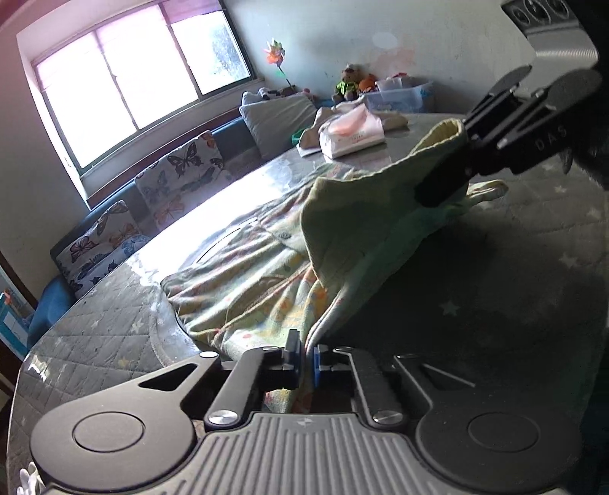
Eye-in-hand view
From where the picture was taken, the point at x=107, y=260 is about 1.4 m away.
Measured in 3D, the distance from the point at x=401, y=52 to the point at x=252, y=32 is 1.7 m.
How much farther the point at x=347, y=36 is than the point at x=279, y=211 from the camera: 1.2 m.
